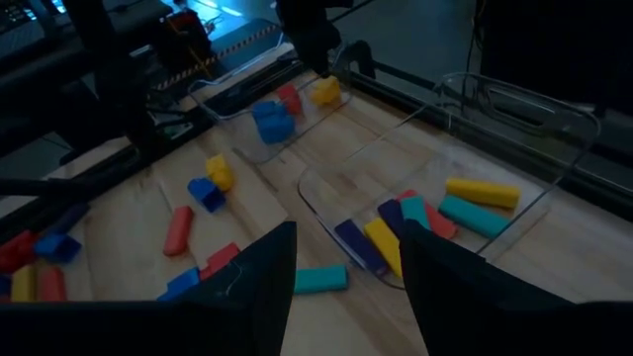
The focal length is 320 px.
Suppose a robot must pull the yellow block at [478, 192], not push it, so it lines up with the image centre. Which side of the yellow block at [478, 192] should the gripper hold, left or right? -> left
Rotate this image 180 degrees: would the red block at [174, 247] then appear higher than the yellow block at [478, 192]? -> yes
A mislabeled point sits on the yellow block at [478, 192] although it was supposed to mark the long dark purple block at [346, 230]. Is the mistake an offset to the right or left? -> right
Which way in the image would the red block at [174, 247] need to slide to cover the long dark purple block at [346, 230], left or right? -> right
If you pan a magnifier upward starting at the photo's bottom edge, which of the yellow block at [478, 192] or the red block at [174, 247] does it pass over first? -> the red block
